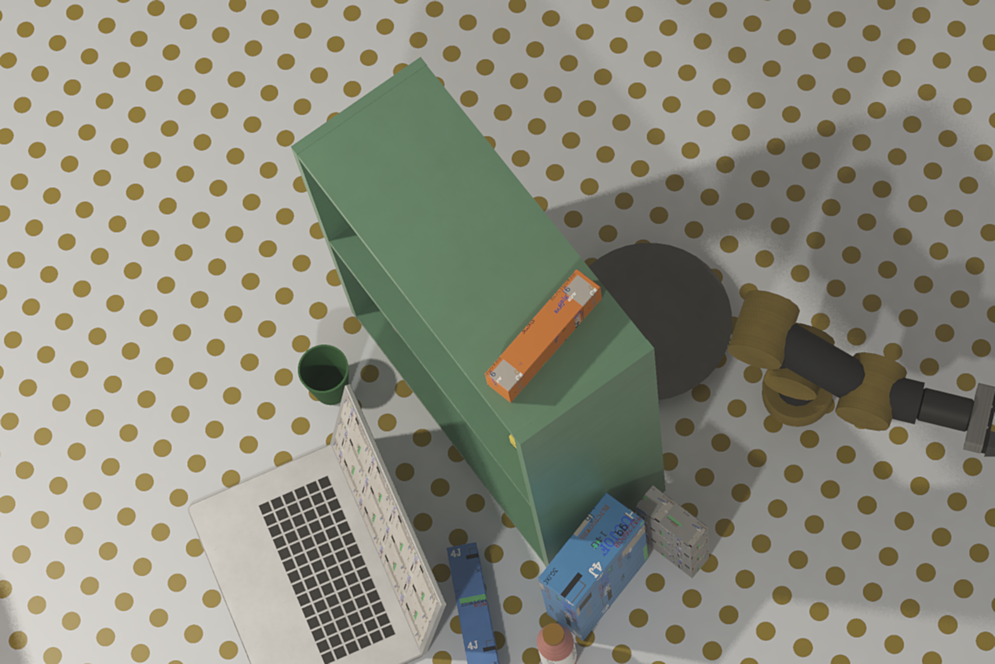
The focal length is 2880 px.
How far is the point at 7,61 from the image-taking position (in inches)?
179.00

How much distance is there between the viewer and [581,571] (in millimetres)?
3984

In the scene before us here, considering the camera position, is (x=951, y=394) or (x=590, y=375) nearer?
(x=590, y=375)

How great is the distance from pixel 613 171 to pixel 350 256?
0.548 metres

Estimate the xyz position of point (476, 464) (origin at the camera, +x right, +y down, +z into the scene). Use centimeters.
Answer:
(-3.0, 19.5, 425.1)

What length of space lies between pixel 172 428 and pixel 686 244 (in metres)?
0.821

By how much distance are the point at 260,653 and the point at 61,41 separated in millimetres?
1053

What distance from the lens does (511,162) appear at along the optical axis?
4422mm

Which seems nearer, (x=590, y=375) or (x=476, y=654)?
(x=590, y=375)

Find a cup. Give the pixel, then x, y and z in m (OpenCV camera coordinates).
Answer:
(324, 373), at (-0.259, 0.062, 4.324)

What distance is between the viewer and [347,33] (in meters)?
4.517

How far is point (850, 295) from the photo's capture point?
4.308 metres

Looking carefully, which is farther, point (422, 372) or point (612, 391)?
point (422, 372)

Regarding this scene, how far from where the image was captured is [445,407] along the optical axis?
428.4 centimetres

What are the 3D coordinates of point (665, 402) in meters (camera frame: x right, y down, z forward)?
(0.249, 0.104, 4.275)

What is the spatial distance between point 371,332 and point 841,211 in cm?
73.3

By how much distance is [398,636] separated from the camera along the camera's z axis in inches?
164.42

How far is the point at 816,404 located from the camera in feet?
13.843
